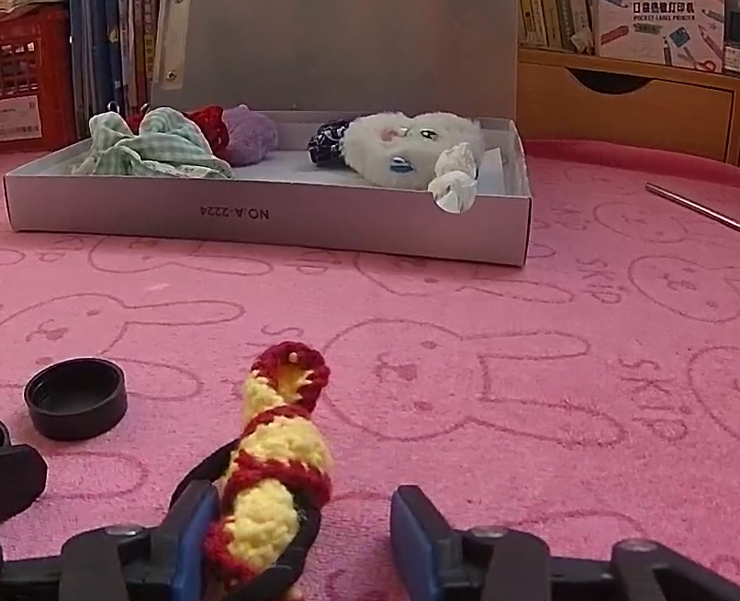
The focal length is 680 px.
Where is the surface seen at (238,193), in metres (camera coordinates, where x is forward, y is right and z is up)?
(0.336, -0.065, 0.054)

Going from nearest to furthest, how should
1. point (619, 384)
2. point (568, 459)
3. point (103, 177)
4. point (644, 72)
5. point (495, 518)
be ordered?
point (495, 518), point (568, 459), point (619, 384), point (103, 177), point (644, 72)

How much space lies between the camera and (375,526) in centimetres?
16.8

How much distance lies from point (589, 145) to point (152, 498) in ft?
1.597

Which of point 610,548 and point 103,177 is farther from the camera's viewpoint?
point 103,177

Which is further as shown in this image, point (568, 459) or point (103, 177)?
point (103, 177)

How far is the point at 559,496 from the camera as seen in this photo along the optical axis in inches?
7.07

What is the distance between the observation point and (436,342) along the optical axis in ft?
0.846

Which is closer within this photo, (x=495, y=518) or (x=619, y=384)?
(x=495, y=518)

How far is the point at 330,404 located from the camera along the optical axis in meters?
0.216

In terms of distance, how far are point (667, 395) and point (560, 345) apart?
0.048m

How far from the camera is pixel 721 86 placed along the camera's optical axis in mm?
522

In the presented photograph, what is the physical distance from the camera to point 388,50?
1.762ft

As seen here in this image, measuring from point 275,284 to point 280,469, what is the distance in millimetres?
174

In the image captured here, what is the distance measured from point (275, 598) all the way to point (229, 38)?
534 mm

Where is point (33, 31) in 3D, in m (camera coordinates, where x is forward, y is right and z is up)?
(0.555, -0.311, 0.260)

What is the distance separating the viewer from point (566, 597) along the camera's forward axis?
0.288 ft

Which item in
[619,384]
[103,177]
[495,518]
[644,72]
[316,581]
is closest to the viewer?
[316,581]

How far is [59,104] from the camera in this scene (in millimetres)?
584

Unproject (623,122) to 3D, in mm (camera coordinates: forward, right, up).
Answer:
(549, 220, 154)

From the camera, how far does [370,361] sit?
243 millimetres

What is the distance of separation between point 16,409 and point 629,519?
194mm

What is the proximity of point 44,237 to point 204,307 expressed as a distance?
5.94 inches
